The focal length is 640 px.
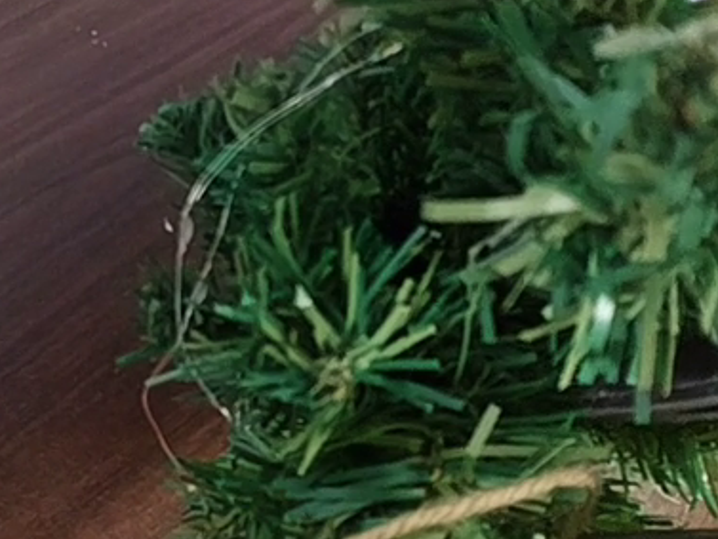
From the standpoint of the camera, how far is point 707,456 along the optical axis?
0.138m

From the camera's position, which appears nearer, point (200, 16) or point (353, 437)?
point (353, 437)

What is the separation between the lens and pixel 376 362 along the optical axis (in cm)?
9.5

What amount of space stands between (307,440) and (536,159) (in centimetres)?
5.3

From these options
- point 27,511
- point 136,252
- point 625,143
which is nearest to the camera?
point 625,143

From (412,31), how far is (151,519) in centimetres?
25.8

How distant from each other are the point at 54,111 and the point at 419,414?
0.329 meters

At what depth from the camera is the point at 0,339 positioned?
0.928 feet

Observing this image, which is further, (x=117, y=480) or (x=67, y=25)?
(x=67, y=25)

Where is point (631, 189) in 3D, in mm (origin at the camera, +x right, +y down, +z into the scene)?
(31, -9, 69)

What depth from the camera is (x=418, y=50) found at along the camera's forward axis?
0.094 meters

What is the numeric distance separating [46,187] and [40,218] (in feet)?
0.064

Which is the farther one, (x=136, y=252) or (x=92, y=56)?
(x=92, y=56)

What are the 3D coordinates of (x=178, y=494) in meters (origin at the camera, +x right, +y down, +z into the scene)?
(-0.082, 0.106, 0.280)

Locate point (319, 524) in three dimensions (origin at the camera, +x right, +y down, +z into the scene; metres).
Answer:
(-0.006, 0.041, 0.098)

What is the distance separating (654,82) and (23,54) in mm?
395

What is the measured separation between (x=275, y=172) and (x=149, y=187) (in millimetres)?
245

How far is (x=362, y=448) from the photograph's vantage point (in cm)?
9.9

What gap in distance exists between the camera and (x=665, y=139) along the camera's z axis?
0.069 meters

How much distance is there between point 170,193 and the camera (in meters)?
0.342

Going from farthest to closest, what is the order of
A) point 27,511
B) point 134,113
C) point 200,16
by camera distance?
1. point 200,16
2. point 134,113
3. point 27,511

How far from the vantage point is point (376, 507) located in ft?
0.307

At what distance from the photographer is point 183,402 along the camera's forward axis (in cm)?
29.8
